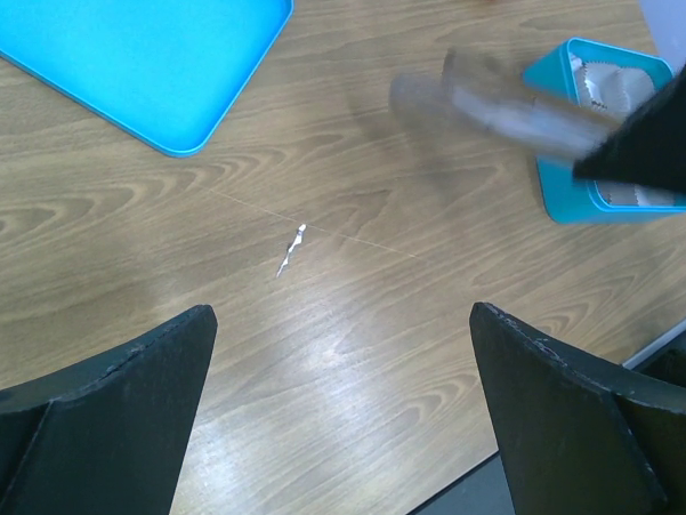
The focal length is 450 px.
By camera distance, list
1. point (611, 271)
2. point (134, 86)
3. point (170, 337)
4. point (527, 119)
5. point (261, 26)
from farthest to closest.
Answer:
point (611, 271), point (261, 26), point (134, 86), point (527, 119), point (170, 337)

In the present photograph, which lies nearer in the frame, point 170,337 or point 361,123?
point 170,337

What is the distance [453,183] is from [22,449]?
1.354ft

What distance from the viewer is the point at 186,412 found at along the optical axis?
12.4cm

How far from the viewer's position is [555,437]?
9.0cm

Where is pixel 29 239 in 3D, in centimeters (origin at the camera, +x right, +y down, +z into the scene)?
(-20.0, -1.2, 28.3)

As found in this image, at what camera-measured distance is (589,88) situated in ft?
1.66

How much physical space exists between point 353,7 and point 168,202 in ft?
0.86

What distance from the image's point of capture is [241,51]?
365mm

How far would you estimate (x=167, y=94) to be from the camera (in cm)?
33.4

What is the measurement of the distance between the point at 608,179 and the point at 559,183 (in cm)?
22.2

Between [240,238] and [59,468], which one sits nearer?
[59,468]

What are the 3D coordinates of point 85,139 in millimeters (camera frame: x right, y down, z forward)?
(-178, -81, 306)

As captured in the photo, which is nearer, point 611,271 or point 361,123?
point 361,123

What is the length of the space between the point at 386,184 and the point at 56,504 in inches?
14.06

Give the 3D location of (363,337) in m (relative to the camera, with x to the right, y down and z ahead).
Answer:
(0.017, 0.065, 0.364)

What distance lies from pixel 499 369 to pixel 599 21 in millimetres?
651

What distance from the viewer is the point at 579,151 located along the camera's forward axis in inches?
11.05

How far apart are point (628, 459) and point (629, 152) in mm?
220

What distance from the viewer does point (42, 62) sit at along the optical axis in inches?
11.93

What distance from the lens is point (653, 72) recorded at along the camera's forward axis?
539 millimetres

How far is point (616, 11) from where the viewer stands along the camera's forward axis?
1.993 ft

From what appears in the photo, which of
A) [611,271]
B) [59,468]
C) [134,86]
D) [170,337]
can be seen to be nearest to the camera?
[59,468]
